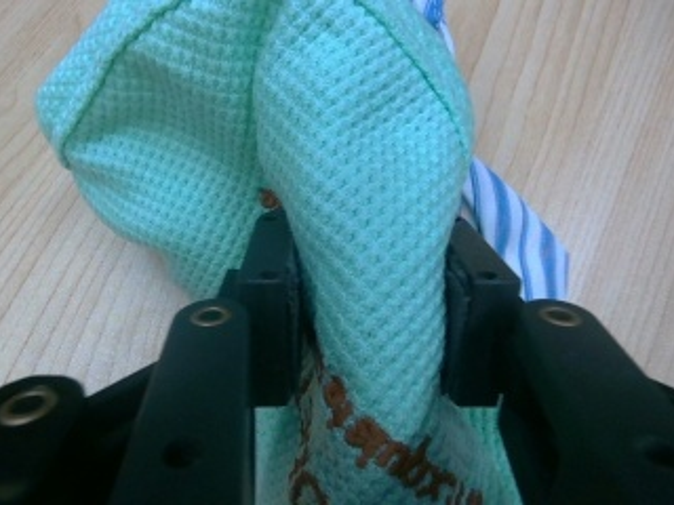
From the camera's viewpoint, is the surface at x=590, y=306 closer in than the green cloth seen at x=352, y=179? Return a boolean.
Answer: false
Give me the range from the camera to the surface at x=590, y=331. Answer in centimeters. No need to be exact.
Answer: 7 cm
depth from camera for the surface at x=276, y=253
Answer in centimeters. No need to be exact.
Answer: 9 cm
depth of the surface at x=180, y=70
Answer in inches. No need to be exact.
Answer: 4 in
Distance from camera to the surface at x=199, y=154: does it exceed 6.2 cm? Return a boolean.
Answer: true
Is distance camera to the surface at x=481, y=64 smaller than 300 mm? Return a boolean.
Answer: true
